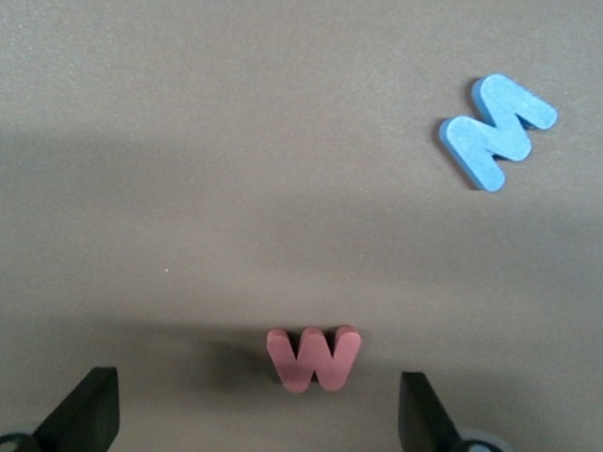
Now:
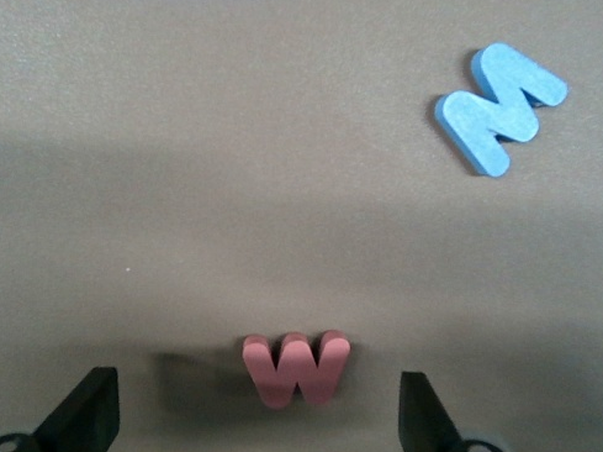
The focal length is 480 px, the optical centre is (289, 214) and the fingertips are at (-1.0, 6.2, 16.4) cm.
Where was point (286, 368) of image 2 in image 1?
[304, 358]
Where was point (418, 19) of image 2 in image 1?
[425, 50]
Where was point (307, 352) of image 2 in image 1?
[323, 344]
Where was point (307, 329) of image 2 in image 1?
[323, 323]
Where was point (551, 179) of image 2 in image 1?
[543, 193]
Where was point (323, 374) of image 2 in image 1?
[338, 364]
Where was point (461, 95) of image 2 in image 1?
[463, 120]
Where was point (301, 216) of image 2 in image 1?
[315, 221]
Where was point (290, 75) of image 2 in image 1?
[301, 93]
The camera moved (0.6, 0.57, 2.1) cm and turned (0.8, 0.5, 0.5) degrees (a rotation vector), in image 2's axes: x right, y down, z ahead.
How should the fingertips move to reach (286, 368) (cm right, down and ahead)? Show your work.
In image 1: (304, 358)
Lens distortion: small, but there's too little parallax to triangulate reliably
Estimated depth: about 16.0 cm
Right of the camera = (x - centre x) * depth / focal length = (286 - 289) * 16.0 / 480 = -0.1 cm
Down from the camera = (y - centre y) * depth / focal length = (368 - 214) * 16.0 / 480 = 5.1 cm
Offset = (right, down, depth) - fingertips = (-0.1, 5.1, 16.0) - (-1.0, 6.2, 16.4) = (0.9, -1.1, -0.4) cm
Between the fingers? maybe
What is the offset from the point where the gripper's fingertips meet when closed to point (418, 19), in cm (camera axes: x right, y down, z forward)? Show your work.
In image 1: (425, 50)
Lens distortion: small
With the camera's turn undone = (425, 50) rotated by (-0.8, -0.5, -0.5) degrees = (418, 57)
Shift in y = 57 - 19 = 38 px
Pixels from centre = 57 - 214 = -157 px
Depth = (focal length * move down - pixels from centre * move ahead) / shift = (480 * 0.57 - (-157) * 2.1) / 38 = (273.6 - (-329.7)) / 38 = 603.3 / 38 = 15.9 cm
Right of the camera = (x - centre x) * depth / focal length = (418 - 289) * 15.9 / 480 = 4.3 cm
Down from the camera = (y - centre y) * depth / focal length = (19 - 214) * 15.9 / 480 = -6.5 cm
Offset = (right, down, depth) - fingertips = (4.3, -6.5, 15.9) - (-1.0, 6.2, 16.4) = (5.3, -12.7, -0.5) cm
Between the fingers? no
